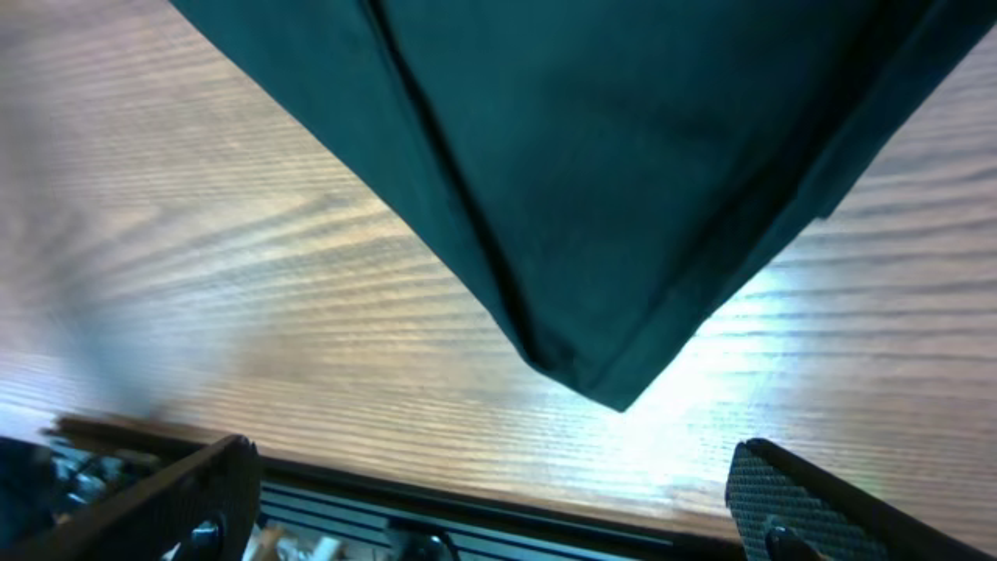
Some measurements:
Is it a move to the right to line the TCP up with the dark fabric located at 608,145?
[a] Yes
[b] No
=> a
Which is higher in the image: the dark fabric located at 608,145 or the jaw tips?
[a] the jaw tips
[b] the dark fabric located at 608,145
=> b
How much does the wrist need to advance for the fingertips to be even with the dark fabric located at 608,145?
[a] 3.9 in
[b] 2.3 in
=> a
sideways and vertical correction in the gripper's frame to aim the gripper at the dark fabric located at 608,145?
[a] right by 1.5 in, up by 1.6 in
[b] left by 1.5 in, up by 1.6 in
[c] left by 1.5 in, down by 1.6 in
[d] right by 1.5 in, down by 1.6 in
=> a
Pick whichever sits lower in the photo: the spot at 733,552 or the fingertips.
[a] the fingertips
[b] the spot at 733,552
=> b
